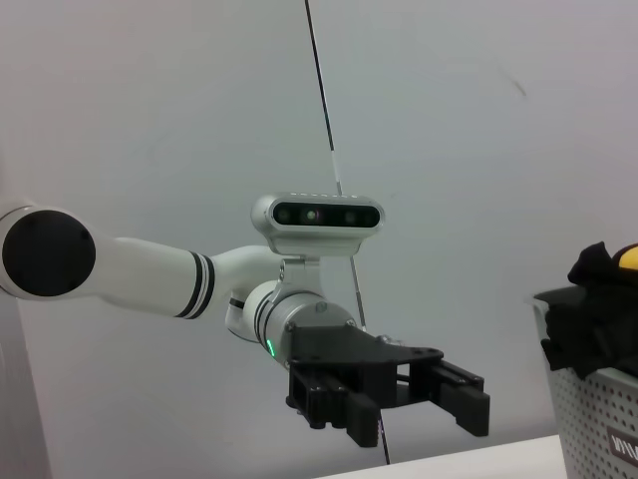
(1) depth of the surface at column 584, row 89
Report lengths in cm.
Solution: Depth: 72.5 cm.
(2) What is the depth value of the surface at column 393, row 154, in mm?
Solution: Maybe 724 mm.
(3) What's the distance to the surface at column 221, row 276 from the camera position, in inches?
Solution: 17.9 in or so.
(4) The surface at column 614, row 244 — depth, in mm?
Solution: Roughly 735 mm.
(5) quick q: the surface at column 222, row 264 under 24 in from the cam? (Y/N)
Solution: Y.
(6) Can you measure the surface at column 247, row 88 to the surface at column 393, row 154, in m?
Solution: Looks like 0.189 m.
